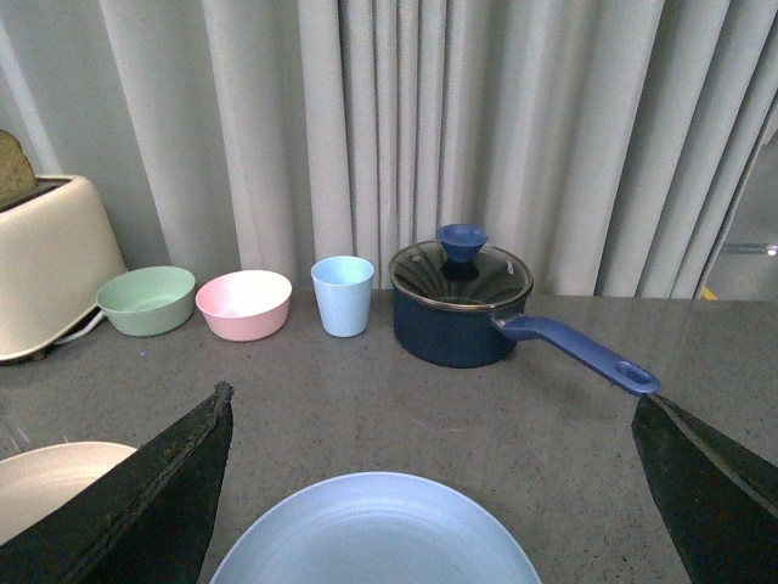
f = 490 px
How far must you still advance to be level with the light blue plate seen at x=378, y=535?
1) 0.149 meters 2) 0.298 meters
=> 1)
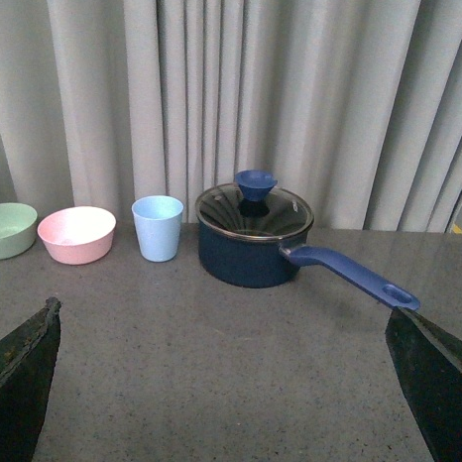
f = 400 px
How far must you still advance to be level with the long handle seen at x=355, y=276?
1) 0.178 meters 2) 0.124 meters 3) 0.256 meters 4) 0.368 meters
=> 3)
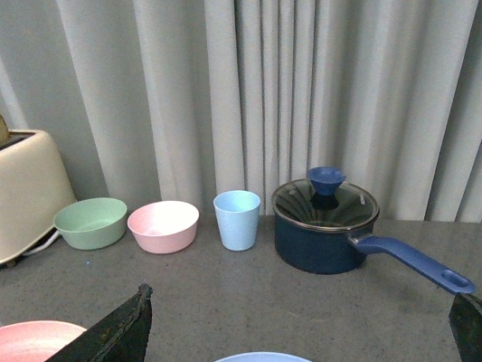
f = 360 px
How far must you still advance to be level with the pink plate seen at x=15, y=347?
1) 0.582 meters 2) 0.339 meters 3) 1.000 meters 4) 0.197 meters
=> 4)
